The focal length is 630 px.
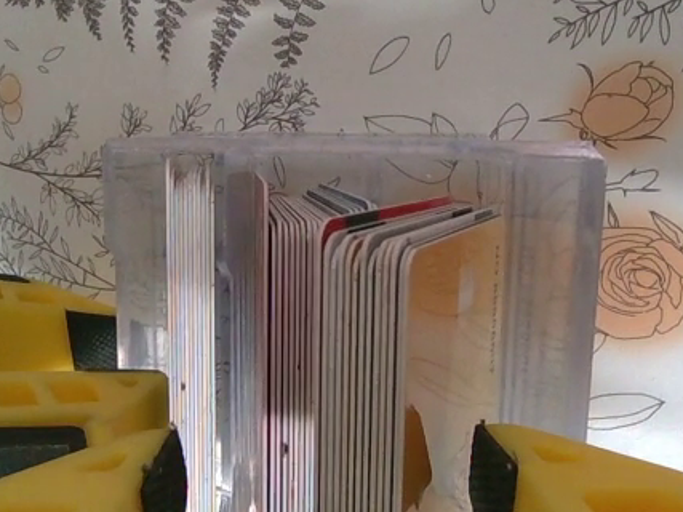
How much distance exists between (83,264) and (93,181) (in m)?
0.03

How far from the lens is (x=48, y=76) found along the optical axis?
0.19 meters

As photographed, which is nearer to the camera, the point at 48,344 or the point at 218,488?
the point at 218,488

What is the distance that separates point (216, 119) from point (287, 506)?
10.9cm

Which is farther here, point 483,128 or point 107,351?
point 107,351

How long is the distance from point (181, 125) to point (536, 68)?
9.8 centimetres

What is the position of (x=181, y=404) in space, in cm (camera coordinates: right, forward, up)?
(-3.2, 12.6, -3.0)

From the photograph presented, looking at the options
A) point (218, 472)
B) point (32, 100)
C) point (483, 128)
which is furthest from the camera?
point (32, 100)

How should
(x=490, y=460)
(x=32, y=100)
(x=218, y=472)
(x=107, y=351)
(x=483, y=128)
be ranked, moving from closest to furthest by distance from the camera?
(x=490, y=460)
(x=218, y=472)
(x=483, y=128)
(x=107, y=351)
(x=32, y=100)

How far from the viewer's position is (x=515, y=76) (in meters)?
0.14

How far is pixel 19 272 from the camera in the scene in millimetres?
208

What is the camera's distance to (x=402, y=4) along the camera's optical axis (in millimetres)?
151

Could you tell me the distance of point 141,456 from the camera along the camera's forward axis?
0.08 m

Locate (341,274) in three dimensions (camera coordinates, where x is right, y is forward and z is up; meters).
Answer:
(0.000, 0.082, -0.002)

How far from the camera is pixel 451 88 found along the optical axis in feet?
0.49

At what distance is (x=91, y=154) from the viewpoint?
19.0 centimetres

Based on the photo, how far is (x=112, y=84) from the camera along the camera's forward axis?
7.24 inches

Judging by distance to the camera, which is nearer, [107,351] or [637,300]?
[637,300]

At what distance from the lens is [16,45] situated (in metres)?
0.19

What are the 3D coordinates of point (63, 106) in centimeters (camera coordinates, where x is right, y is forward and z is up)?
(-8.8, 19.2, 4.7)

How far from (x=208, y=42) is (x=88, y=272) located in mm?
83

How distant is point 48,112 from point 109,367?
8.4 centimetres

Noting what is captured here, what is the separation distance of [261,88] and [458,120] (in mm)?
54
